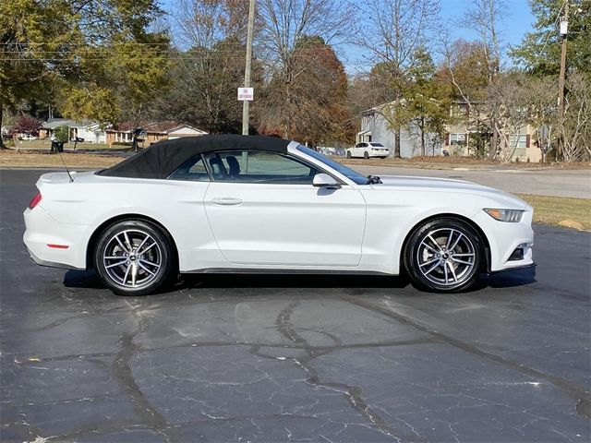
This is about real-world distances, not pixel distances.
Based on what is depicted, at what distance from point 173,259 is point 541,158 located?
1768 inches

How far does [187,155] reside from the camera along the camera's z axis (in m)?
6.47

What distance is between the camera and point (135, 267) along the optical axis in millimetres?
6297

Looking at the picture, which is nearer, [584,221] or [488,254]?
[488,254]

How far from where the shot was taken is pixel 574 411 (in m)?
3.73

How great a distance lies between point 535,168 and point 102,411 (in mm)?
39381

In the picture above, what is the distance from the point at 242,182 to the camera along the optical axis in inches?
249

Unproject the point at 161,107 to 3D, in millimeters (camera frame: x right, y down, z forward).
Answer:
(-14186, -12041, 70062)

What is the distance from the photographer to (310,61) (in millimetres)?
50656

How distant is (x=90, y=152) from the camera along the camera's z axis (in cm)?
4834

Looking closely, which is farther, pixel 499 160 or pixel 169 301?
pixel 499 160

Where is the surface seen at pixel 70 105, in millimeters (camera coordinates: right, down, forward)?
(-13099, -6751, 38656)

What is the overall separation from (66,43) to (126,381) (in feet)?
126

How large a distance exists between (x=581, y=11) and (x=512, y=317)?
49.5m

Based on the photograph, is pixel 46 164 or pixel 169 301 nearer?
pixel 169 301

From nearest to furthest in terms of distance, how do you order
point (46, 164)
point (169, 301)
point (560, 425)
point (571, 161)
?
point (560, 425) → point (169, 301) → point (46, 164) → point (571, 161)

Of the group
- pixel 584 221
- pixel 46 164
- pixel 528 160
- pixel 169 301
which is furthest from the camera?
pixel 528 160

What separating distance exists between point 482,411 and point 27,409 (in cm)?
256

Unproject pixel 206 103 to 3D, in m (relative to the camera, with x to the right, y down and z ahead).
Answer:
(-8.91, -11.78, 66.38)

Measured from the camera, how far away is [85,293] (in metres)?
6.53

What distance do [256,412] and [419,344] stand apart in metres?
1.67

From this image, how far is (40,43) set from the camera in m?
36.4

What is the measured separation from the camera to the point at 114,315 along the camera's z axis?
571 centimetres
